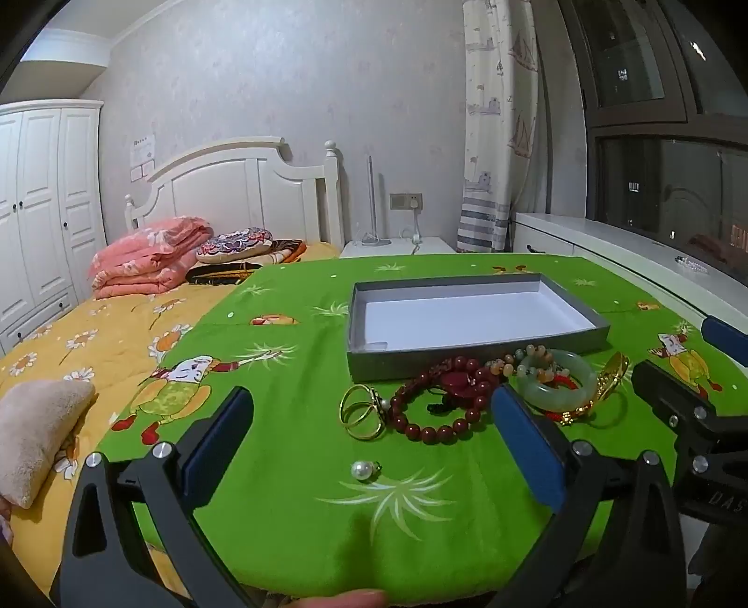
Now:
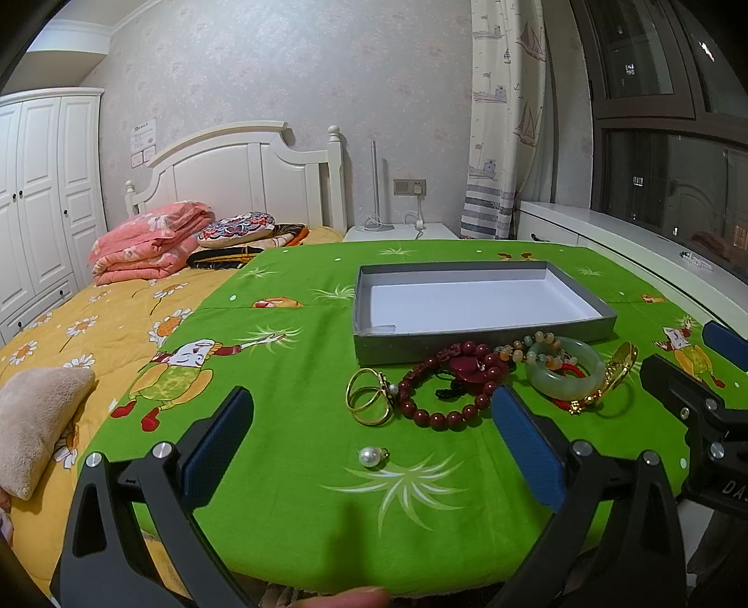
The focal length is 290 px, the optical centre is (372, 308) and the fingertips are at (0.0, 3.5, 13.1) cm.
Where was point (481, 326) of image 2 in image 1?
[472, 341]
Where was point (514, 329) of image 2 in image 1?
[506, 343]
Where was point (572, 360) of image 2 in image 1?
[564, 371]
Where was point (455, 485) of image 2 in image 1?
[445, 497]
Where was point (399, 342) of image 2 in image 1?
[391, 359]
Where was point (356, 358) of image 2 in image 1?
[350, 374]
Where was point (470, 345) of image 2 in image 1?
[460, 360]
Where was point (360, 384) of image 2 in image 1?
[353, 400]
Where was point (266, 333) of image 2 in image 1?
[263, 350]
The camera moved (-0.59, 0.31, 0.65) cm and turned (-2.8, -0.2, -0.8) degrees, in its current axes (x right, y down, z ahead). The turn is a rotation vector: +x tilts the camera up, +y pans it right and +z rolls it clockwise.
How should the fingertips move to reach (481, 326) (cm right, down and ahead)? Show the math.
In image 1: (472, 341)
Lens distortion: small
Corrected for the turn = (472, 341) rotated by (2.8, 0.2, 0.8) degrees = (472, 328)
Shift in x = 472 - 481 = -9 px, too small to triangulate
Depth ≈ 29.4 cm
Right of the camera ≈ 11.6 cm
Down from the camera ≈ 2.0 cm
Offset = (right, down, depth) - fingertips = (11.6, 2.0, 29.4) - (0.0, 3.5, 13.1) = (11.6, -1.5, 16.3) cm
Is that point where the fingertips would close? no
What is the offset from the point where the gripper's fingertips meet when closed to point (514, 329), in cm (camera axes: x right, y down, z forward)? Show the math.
In image 1: (506, 343)
Lens distortion: small
Corrected for the turn = (506, 343) rotated by (2.8, 0.2, 0.8) degrees = (506, 331)
Shift in x = 506 - 514 = -8 px, too small to triangulate
Depth ≈ 23.4 cm
Right of the camera ≈ 12.5 cm
Down from the camera ≈ 1.9 cm
Offset = (right, down, depth) - fingertips = (12.5, 1.9, 23.4) - (0.0, 3.5, 13.1) = (12.5, -1.6, 10.3) cm
Is that point where the fingertips would close? no
